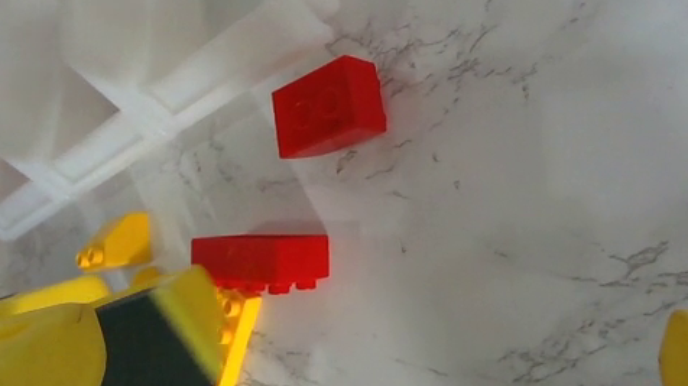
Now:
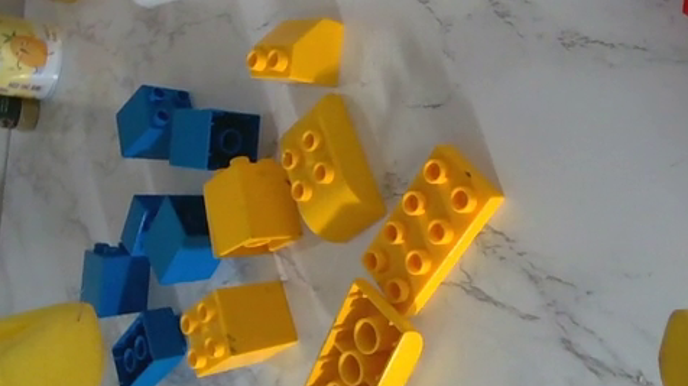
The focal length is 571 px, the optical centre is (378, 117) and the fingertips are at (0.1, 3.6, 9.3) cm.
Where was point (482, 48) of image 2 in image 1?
[222, 205]
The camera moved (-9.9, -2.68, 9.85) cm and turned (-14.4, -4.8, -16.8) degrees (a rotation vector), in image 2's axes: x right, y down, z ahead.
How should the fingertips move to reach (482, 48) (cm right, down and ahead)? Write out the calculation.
Match in image 1: (222, 205)
Lens distortion: small
With the camera's turn undone = (222, 205) rotated by (14.4, 4.8, 16.8) degrees = (274, 21)
Parallax in x = 274 - 482 = -208 px
Pixels from centre = 274 - 378 = -104 px
Depth = (focal length * move right - pixels from centre * move ahead) / parallax = (571 * (-9.9) - (-104) * 9.85) / (-208) = (-5652.9 - (-1024.4)) / (-208) = -4628.5 / (-208) = 22.3 cm
Right of the camera = (x - centre x) * depth / focal length = (482 - 378) * 22.3 / 571 = 4.1 cm
Down from the camera = (y - centre y) * depth / focal length = (48 - 117) * 22.3 / 571 = -2.7 cm
Offset = (right, down, depth) - fingertips = (4.1, -2.7, 22.3) - (0.1, 3.6, 9.3) = (4.0, -6.3, 13.0) cm
Is that point where the fingertips would close? no
